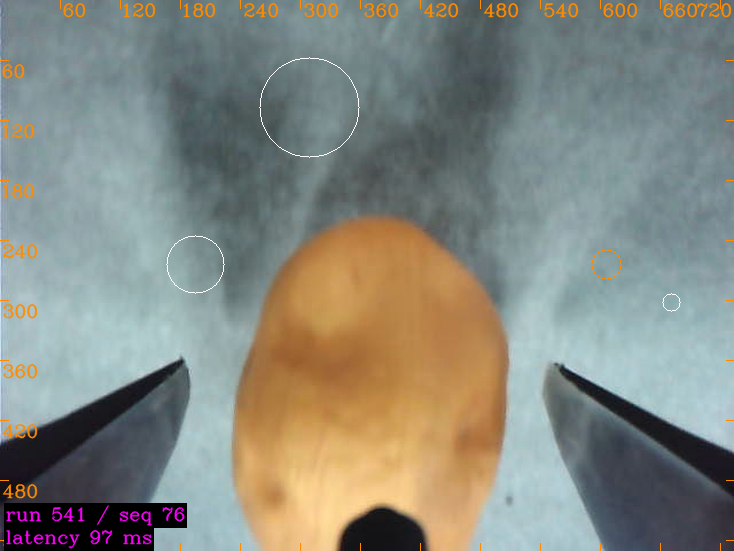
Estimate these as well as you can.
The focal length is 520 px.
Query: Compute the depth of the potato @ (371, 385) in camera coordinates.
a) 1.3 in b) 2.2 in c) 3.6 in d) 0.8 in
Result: c) 3.6 in
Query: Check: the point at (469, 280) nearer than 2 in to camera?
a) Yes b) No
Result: b) No
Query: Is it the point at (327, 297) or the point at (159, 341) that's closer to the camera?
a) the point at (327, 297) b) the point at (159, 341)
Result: a) the point at (327, 297)
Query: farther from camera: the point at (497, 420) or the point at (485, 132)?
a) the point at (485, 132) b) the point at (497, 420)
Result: a) the point at (485, 132)
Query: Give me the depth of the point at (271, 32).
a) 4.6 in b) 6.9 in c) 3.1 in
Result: a) 4.6 in
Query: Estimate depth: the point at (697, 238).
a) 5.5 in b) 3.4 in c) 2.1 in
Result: a) 5.5 in
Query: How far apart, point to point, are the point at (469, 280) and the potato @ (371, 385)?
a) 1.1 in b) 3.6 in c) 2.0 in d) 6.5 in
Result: a) 1.1 in
